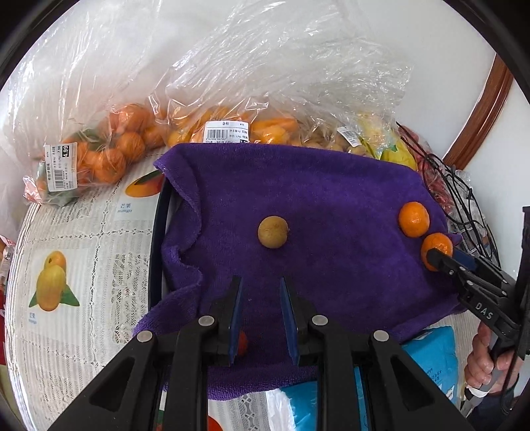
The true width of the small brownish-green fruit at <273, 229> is 0.9 inches.
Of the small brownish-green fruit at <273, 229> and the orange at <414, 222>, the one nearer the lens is the small brownish-green fruit.
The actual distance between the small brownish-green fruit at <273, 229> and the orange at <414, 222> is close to 6.8 inches.
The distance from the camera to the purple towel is 7.2 inches.
